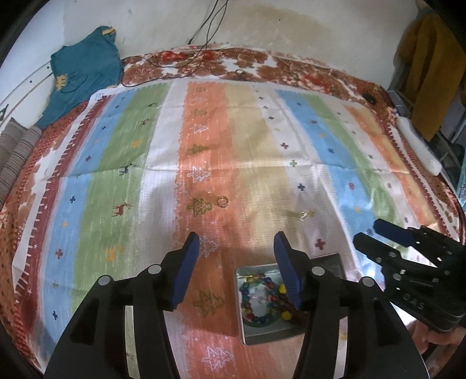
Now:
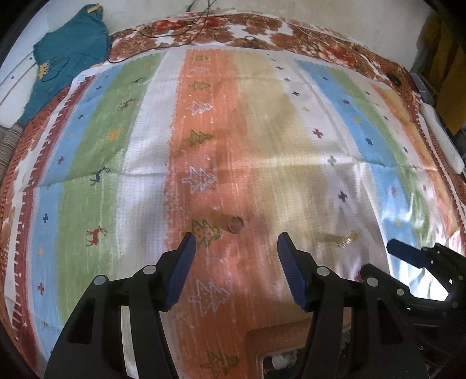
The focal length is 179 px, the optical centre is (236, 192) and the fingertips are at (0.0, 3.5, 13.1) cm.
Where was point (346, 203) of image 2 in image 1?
[305, 191]
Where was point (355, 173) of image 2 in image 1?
[313, 171]
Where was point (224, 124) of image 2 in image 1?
[217, 140]
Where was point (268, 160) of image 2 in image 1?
[245, 163]
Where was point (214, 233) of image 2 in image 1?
[208, 206]
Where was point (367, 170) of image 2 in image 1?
[324, 170]
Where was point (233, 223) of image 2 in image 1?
[221, 201]
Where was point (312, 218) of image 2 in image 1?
[277, 200]
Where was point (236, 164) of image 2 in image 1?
[223, 165]
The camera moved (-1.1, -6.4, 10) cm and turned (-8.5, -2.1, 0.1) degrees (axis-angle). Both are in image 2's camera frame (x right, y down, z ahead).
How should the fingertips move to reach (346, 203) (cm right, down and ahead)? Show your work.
Same point in image 1: (305, 191)
Lens distortion: large, but it has little effect on this depth
With the camera's turn undone = (305, 191) rotated by (8.5, 2.1, -0.1) degrees = (314, 164)
Disparity in y = 164 - 203 = -39 px
Pixels from centre = 164 - 192 = -28 px
Depth = (focal length * move down - pixels from centre * move ahead) / disparity = (179 * (-6.4) - (-28) * 10) / (-39) = (-1145.6 - (-280)) / (-39) = -865.6 / (-39) = 22.2 cm
Right of the camera ~ 15.8 cm
Down from the camera ~ 1.6 cm
From the fingertips = (right, down, depth) - fingertips = (15.8, 1.6, 22.2) - (0.0, 3.5, 13.1) = (15.8, -1.9, 9.1) cm
Between the fingers? no
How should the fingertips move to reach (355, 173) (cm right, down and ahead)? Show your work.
Same point in image 1: (313, 171)
Lens distortion: too large to triangulate
Depth by eye ~ 23.6 cm
Right of the camera ~ 18.8 cm
Down from the camera ~ -3.1 cm
From the fingertips = (right, down, depth) - fingertips = (18.8, -3.1, 23.6) - (0.0, 3.5, 13.1) = (18.8, -6.6, 10.5) cm
Between the fingers? no
